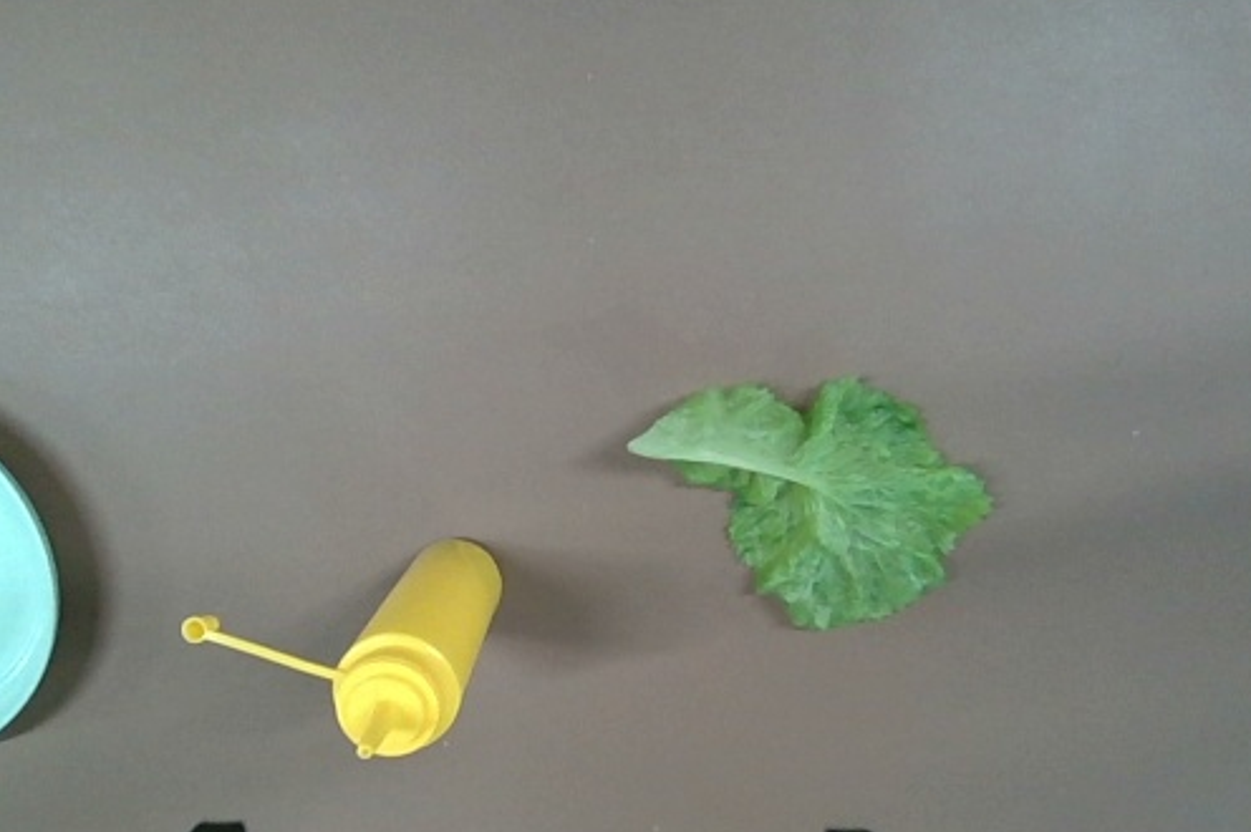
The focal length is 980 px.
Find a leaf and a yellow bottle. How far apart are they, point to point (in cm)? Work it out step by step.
Leaf: pixel (851, 510), depth ≈ 46.4 cm
Yellow bottle: pixel (404, 674), depth ≈ 35.4 cm
Gap across the image ≈ 19.8 cm
Depth gap = 46.4 - 35.4 = 11.0 cm
Total distance = sqrt(gap across the image^2 + depth gap^2) = sqrt(19.8^2 + 11.0^2) = 22.7 cm
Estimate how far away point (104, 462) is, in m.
0.490
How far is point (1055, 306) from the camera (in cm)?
45.8
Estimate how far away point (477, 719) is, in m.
0.514
